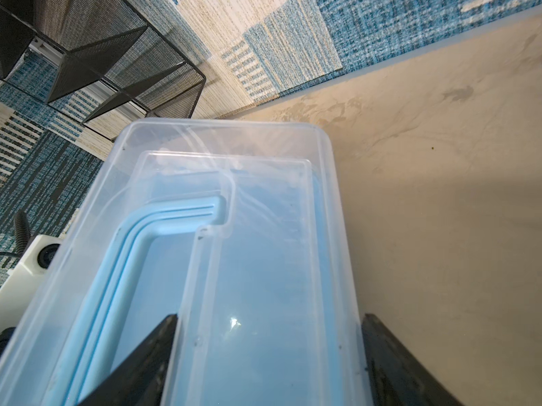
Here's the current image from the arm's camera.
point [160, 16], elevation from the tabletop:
19.1 cm
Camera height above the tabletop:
20.1 cm
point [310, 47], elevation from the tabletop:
3.8 cm
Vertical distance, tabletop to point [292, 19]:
8.1 cm
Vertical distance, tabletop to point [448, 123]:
0.0 cm
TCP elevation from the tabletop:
11.6 cm
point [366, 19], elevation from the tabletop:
3.7 cm
